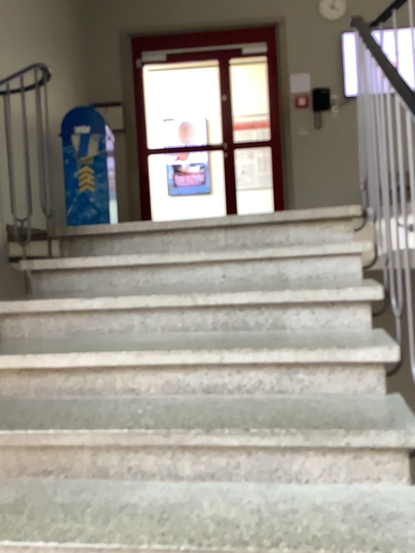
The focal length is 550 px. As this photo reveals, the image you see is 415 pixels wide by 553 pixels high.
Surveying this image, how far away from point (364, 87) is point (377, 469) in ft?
5.34

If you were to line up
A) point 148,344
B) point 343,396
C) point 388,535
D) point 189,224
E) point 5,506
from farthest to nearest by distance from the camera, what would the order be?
point 189,224 > point 148,344 > point 343,396 > point 5,506 > point 388,535

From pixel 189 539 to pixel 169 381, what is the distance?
0.64 metres

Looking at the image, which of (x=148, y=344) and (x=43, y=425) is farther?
(x=148, y=344)

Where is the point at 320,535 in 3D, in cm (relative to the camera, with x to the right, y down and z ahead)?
(26, 59, 128)

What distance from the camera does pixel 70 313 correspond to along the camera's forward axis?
2237 mm

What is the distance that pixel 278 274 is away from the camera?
92.0 inches

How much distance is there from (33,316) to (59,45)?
3.40m

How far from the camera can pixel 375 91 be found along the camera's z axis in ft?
7.51

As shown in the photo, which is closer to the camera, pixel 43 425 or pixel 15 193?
pixel 43 425

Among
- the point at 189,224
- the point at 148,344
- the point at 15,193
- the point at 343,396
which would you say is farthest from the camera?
the point at 15,193

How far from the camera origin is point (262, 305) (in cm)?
215

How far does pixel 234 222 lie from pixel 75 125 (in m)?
2.34

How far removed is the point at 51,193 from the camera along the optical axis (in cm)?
307

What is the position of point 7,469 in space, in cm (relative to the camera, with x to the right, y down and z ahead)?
(-61, 59, 167)

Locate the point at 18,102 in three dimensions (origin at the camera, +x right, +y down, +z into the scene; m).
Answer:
(-1.24, -1.14, 3.50)

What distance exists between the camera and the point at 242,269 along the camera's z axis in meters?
2.39

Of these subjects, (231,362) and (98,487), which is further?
(231,362)

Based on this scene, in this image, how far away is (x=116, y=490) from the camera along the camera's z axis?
1.51m

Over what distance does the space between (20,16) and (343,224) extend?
2826mm

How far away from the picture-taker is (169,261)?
247 centimetres

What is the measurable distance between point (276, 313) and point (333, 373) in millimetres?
382

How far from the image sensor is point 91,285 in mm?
2408
